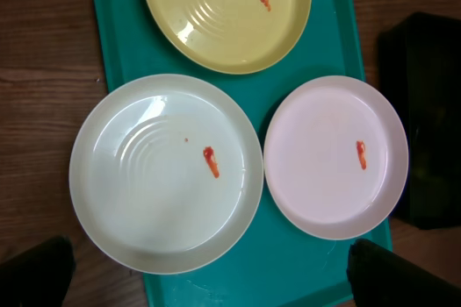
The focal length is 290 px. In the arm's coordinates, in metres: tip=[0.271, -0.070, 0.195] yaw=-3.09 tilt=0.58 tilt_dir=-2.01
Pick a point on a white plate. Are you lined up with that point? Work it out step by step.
White plate: pixel (166, 172)
Where the gripper would land: (151, 193)
Offset right in the image: about 0.014 m
Offset up in the image: about 0.020 m
Image right, in the arm's axes = (cos(yaw), sin(yaw)) = (cos(-3.09), sin(-3.09)) = (-0.999, -0.052)
Image up, in the arm's axes = (-sin(yaw), cos(yaw)) = (0.052, -0.999)
Move = offset right * image right + offset up * image up = 0.014 * (-0.999, -0.052) + 0.020 * (0.052, -0.999) = (-0.013, -0.021) m
Target = tip + move = (0.271, -0.070) + (-0.013, -0.021) = (0.258, -0.091) m
Length of the move = sqrt((-0.013)^2 + (-0.021)^2) = 0.025 m
Lined up (within 0.02 m)? 0.025 >= 0.02, so no
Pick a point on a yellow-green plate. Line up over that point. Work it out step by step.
Yellow-green plate: pixel (227, 31)
Where the gripper would land: (151, 193)
Offset right in the image: about 0.078 m
Offset up in the image: about 0.173 m
Image right, in the arm's axes = (cos(yaw), sin(yaw)) = (cos(-3.09), sin(-3.09)) = (-0.999, -0.052)
Image up, in the arm's axes = (-sin(yaw), cos(yaw)) = (0.052, -0.999)
Move = offset right * image right + offset up * image up = 0.078 * (-0.999, -0.052) + 0.173 * (0.052, -0.999) = (-0.069, -0.177) m
Target = tip + move = (0.271, -0.070) + (-0.069, -0.177) = (0.202, -0.247) m
Length of the move = sqrt((-0.069)^2 + (-0.177)^2) = 0.190 m
Lined up already (within 0.02 m)? 0.190 >= 0.02, so no
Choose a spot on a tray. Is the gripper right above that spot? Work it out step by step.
Tray: pixel (118, 44)
Where the gripper would land: (151, 193)
Offset right in the image: about -0.035 m
Offset up in the image: about 0.147 m
Image right, in the arm's axes = (cos(yaw), sin(yaw)) = (cos(-3.09), sin(-3.09)) = (-0.999, -0.052)
Image up, in the arm's axes = (-sin(yaw), cos(yaw)) = (0.052, -0.999)
Move = offset right * image right + offset up * image up = -0.035 * (-0.999, -0.052) + 0.147 * (0.052, -0.999) = (0.043, -0.145) m
Target = tip + move = (0.271, -0.070) + (0.043, -0.145) = (0.314, -0.215) m
Length of the move = sqrt(0.043^2 + (-0.145)^2) = 0.151 m
Lined up (within 0.02 m)? 0.151 >= 0.02, so no
